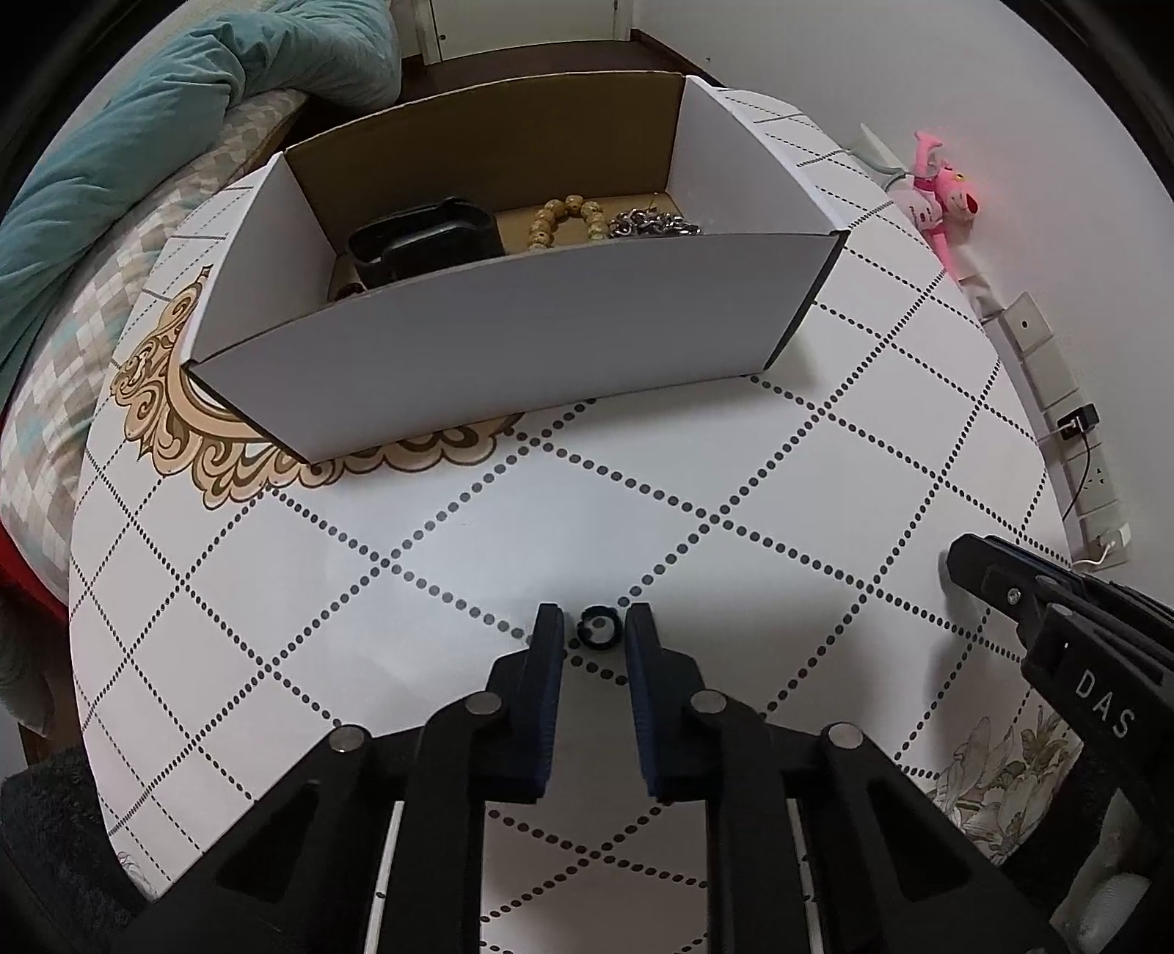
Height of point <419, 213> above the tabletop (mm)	21
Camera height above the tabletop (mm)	134
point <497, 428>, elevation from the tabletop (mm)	0
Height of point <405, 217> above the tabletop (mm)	20
